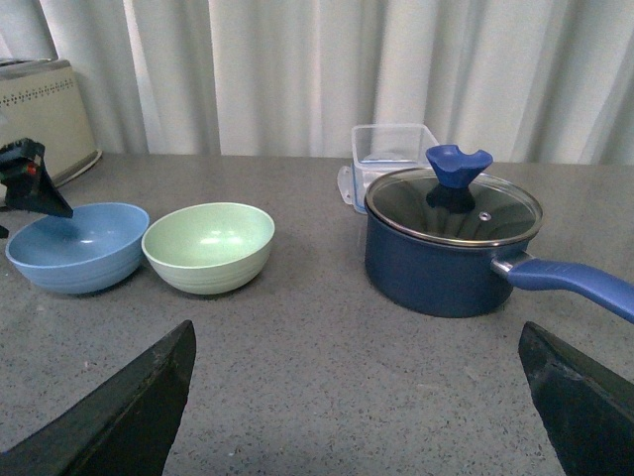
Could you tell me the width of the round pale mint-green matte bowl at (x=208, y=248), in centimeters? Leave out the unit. 12.5
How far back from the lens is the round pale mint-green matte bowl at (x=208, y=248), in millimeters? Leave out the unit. 463
